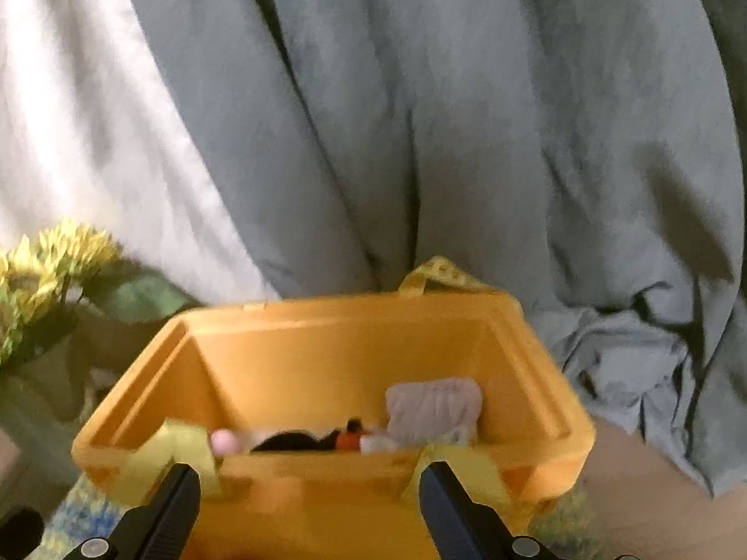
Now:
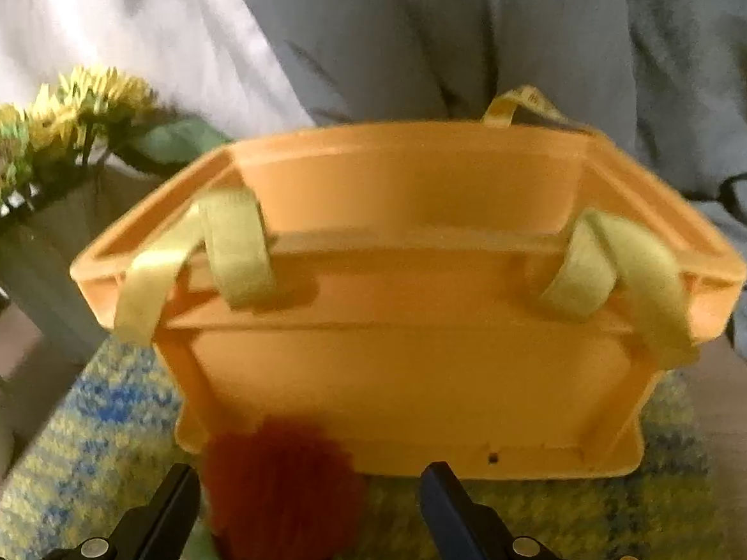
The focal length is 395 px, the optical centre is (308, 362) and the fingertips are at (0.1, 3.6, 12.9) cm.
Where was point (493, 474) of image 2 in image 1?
out of view
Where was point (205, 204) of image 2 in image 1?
[173, 429]
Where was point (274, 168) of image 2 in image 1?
[223, 338]
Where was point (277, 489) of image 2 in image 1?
out of view
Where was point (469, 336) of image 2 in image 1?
[361, 511]
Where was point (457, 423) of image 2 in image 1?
[367, 555]
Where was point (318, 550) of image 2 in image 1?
out of view
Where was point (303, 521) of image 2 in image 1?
out of view
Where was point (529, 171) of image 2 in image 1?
[438, 334]
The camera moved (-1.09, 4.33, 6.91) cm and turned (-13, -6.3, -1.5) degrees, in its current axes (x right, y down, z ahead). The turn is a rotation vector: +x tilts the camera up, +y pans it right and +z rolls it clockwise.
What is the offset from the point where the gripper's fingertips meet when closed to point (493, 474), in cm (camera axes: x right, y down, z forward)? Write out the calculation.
In image 1: out of view, so can't triangulate
Estimated depth ≈ 18.3 cm
Right of the camera ≈ 9.6 cm
Down from the camera ≈ 5.8 cm
Offset = (right, down, depth) − fingertips = (9.6, 5.8, 18.3) − (0.1, 3.6, 12.9) = (9.5, 2.2, 5.4) cm
Between the fingers? no
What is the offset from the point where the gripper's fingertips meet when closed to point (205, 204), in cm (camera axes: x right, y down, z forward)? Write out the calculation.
In image 1: (173, 429)
Lens distortion: too large to triangulate
Estimated depth ≈ 12.1 cm
Right of the camera ≈ -3.5 cm
Down from the camera ≈ -5.3 cm
Offset = (right, down, depth) − fingertips = (-3.5, -5.3, 12.1) − (0.1, 3.6, 12.9) = (-3.6, -8.9, -0.8) cm
Between the fingers? no
